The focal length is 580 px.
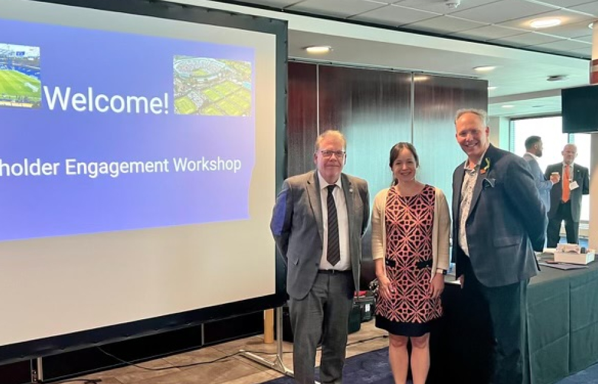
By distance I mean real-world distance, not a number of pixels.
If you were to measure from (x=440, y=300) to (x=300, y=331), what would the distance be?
2.72 ft

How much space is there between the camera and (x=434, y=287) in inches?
125

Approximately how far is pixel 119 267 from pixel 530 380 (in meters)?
2.62

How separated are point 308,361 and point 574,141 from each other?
30.7 ft

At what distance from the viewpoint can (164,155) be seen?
3.55 m

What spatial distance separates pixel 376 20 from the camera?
4815 mm

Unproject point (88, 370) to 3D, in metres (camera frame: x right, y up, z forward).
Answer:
(-1.53, -1.30, 4.11)

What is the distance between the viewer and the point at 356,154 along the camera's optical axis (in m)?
6.09

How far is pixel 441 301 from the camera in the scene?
358 cm

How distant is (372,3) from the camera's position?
4.29 meters

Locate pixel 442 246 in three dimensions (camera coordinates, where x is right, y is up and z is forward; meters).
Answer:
(0.79, -0.30, 3.19)

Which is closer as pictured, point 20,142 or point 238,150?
point 20,142

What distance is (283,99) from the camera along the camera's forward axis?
411cm

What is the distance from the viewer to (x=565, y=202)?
6985 millimetres

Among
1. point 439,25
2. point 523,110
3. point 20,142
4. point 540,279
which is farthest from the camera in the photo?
point 523,110

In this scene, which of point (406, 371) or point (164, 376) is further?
point (164, 376)

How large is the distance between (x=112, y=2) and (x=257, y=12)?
1.19 meters

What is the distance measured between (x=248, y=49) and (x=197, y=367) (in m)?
2.34

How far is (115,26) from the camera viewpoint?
3.37 metres

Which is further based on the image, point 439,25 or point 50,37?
point 439,25

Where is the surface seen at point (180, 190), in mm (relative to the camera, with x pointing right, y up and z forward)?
(-750, 11, 3619)

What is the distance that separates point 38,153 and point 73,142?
0.20 metres

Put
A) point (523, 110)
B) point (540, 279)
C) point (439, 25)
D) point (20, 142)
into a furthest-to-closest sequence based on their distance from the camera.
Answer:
point (523, 110), point (439, 25), point (540, 279), point (20, 142)
